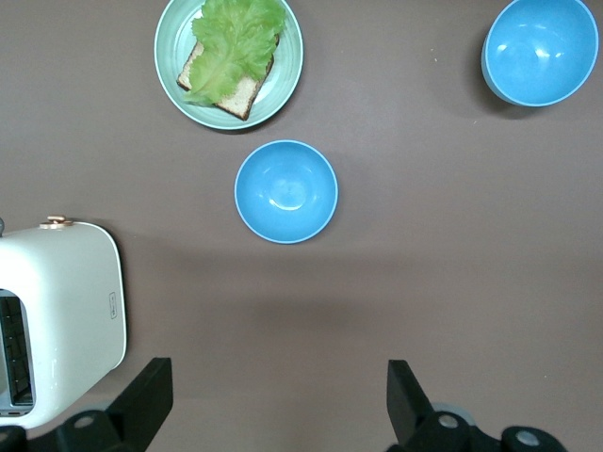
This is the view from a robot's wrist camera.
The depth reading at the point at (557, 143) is fifty centimetres.
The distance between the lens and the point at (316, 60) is fifty centimetres.
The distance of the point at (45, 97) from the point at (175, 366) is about forty-four centimetres.
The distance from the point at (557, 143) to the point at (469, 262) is twenty centimetres.
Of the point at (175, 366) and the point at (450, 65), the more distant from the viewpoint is the point at (175, 366).
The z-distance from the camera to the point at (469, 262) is fifty-three centimetres.
